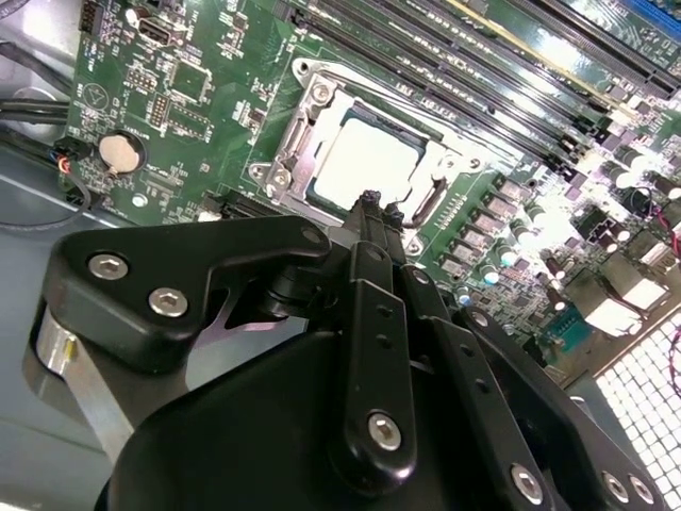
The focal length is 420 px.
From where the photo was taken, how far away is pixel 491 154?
8.09 inches

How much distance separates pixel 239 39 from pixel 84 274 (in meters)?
0.15

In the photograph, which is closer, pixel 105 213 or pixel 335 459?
pixel 335 459

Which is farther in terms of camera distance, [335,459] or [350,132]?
[350,132]

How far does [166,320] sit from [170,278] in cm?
1.1

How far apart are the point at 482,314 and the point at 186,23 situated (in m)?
0.17

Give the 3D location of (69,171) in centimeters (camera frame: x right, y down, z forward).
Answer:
(-13.1, -4.0, 20.3)

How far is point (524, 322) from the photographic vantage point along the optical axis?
258 millimetres

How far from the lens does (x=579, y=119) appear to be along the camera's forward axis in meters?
0.19

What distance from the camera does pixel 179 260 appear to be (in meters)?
0.08

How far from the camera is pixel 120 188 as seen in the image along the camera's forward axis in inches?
8.99

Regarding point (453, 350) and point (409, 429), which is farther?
point (453, 350)

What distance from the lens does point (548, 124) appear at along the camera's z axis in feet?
0.64

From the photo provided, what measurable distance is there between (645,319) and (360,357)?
0.685ft

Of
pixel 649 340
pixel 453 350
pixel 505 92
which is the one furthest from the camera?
pixel 649 340

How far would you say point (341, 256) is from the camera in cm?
12.0

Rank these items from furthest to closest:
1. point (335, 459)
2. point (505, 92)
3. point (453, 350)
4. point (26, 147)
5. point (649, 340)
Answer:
1. point (26, 147)
2. point (649, 340)
3. point (505, 92)
4. point (453, 350)
5. point (335, 459)

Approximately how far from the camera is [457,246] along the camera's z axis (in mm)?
227

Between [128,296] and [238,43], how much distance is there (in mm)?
156

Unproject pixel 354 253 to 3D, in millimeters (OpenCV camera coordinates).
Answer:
(4, 0, 115)

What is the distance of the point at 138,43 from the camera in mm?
190

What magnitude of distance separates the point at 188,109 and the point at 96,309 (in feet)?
0.53

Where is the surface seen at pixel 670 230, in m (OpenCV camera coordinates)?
(0.155, -0.011, 0.195)
